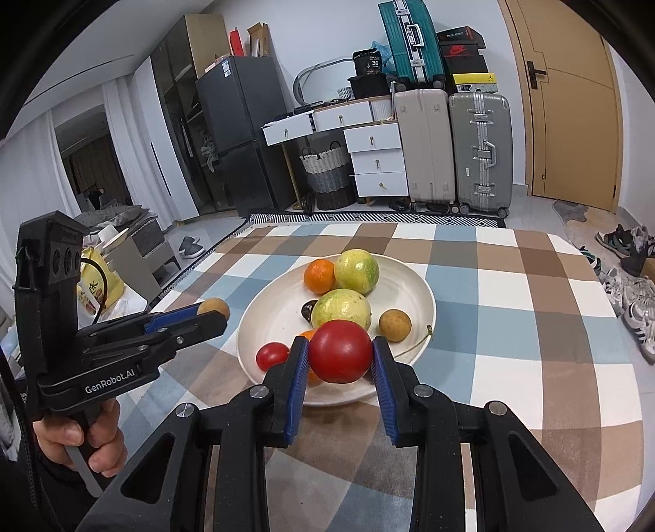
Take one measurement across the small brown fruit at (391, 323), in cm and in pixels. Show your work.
Physical size: about 2.9 cm
Edges: (380, 316), (408, 335)
Size in pixels = sqrt((408 - 380)^2 + (335 - 316)^2) = 34 px
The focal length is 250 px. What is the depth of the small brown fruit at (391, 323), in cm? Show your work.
Distance from the camera = focal length * physical size / size in pixels = 250 * 2.9 / 34 = 21.3 cm
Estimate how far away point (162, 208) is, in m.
2.690
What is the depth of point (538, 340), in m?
0.175
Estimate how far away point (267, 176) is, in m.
1.779
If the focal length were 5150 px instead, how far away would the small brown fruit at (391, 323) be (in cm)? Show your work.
Distance from the camera = focal length * physical size / size in pixels = 5150 * 2.9 / 34 = 439.3 cm
